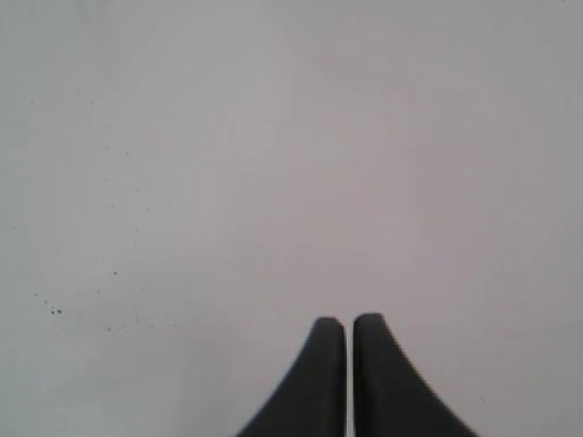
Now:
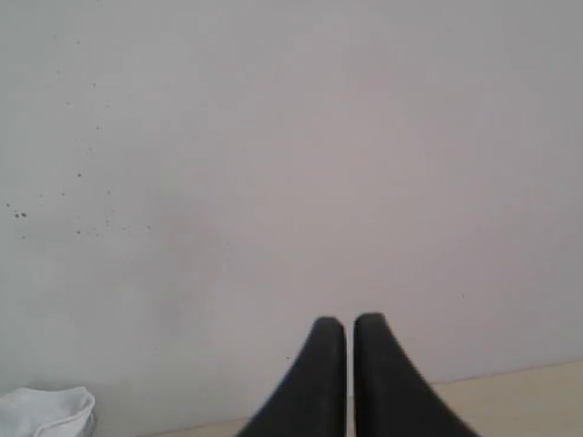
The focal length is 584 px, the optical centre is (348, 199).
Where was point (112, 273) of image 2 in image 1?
[137, 370]
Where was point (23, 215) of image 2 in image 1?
[58, 312]
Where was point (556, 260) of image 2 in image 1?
[571, 361]
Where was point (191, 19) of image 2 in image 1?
[228, 133]
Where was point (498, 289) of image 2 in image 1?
[514, 391]
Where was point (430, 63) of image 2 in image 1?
[441, 171]
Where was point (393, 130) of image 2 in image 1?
[408, 231]
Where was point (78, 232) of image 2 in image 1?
[109, 328]
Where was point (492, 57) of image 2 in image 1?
[497, 166]
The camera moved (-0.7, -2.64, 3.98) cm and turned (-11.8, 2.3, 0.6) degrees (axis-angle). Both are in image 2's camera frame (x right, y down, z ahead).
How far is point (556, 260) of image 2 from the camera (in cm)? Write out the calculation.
In image 1: (571, 361)
Lens distortion: small
Without the rotation = (571, 361) rotated by (11.8, -2.3, -0.6) degrees = (538, 233)
Parallax in y = 233 - 260 = -27 px
Pixels from centre = 233 - 199 = 34 px
Depth = (focal length * move down - pixels from centre * move ahead) / parallax = (584 * (-2.64) - 34 * 3.98) / (-27) = (-1541.76 - 135.32) / (-27) = -1677.08 / (-27) = 62.1 cm
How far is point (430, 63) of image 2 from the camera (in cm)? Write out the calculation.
In image 1: (441, 171)
Lens distortion: small
Without the rotation = (441, 171) rotated by (11.8, -2.3, -0.6) degrees = (419, 47)
Parallax in y = 47 - 63 = -16 px
Pixels from centre = 47 - 199 = -152 px
Depth = (focal length * move down - pixels from centre * move ahead) / parallax = (584 * (-2.64) - (-152) * 3.98) / (-16) = (-1541.76 - (-604.96)) / (-16) = -936.8 / (-16) = 58.5 cm
